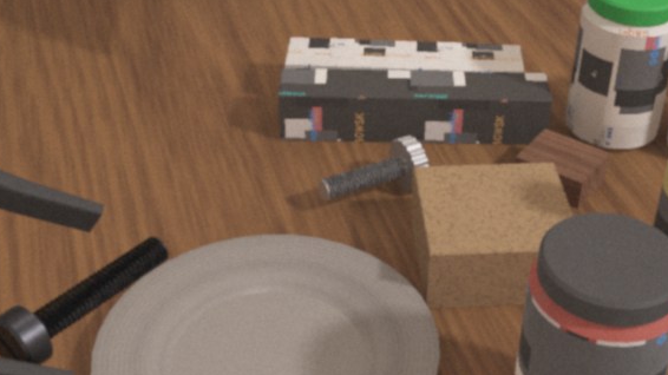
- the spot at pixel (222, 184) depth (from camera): 733 mm
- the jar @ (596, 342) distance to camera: 467 mm
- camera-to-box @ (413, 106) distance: 754 mm
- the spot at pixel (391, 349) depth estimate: 590 mm
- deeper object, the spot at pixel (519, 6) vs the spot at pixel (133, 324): the spot at pixel (519, 6)
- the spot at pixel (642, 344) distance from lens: 467 mm
